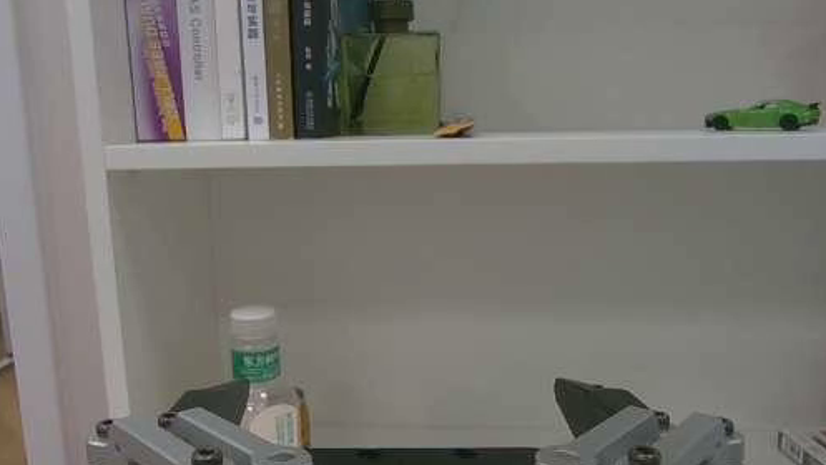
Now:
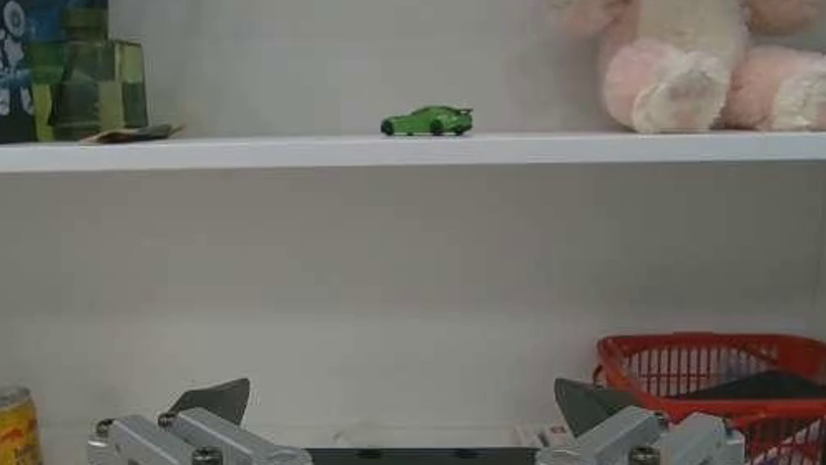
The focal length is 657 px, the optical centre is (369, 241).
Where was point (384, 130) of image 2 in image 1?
[712, 125]
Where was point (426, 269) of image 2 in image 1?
[684, 268]
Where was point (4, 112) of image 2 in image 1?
[329, 104]
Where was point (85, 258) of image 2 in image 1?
[331, 254]
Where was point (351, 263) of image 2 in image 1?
[607, 260]
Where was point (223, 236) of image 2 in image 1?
[476, 233]
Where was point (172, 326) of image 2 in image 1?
[416, 324]
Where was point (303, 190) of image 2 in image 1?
[563, 186]
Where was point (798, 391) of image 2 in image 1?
out of view
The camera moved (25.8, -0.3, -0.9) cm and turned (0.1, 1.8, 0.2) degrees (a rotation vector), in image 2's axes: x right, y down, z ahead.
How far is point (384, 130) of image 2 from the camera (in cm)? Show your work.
Match in image 1: (712, 125)
Lens distortion: small
Corrected for the turn = (712, 125) rotated by (-0.1, -1.8, -0.2) degrees = (686, 127)
Parallax in x = 686 − 384 = 302 px
Pixels from centre = 686 − 369 = 317 px
Depth = (focal length × move right − pixels from centre × move ahead) ÷ parallax = (657 × 25.8 − 317 × (-0.9)) ÷ 302 = (16950.6 − (-285.3)) ÷ 302 = 17235.9 ÷ 302 = 57.1 cm
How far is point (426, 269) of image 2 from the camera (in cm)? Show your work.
Match in image 1: (684, 268)
Lens distortion: small
Corrected for the turn = (684, 268) rotated by (-0.1, -1.8, -0.2) degrees = (659, 268)
Parallax in x = 659 − 426 = 233 px
Pixels from centre = 659 − 369 = 290 px
Depth = (focal length × move right − pixels from centre × move ahead) ÷ parallax = (657 × 25.8 − 290 × (-0.9)) ÷ 233 = (16950.6 − (-261)) ÷ 233 = 17211.6 ÷ 233 = 73.9 cm
